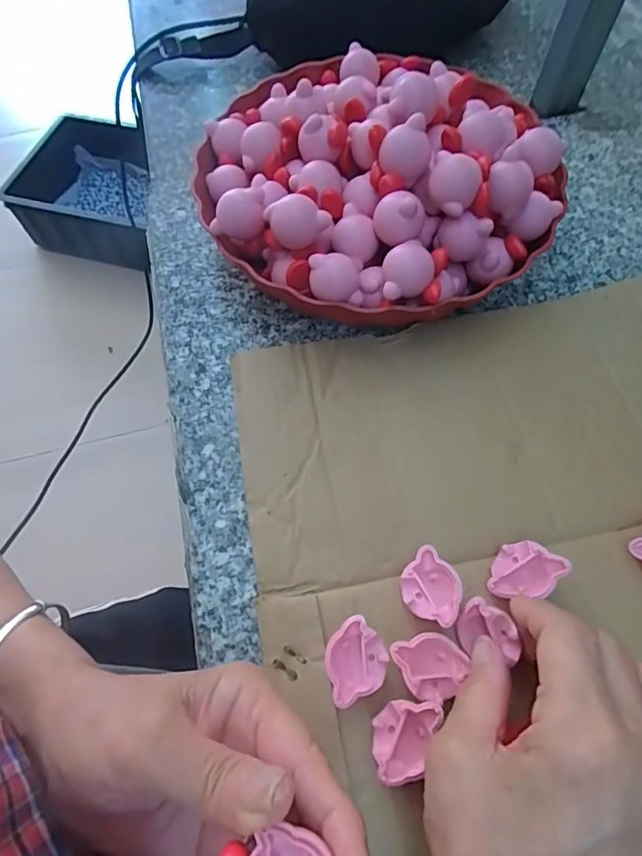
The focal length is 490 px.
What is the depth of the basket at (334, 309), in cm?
31.7
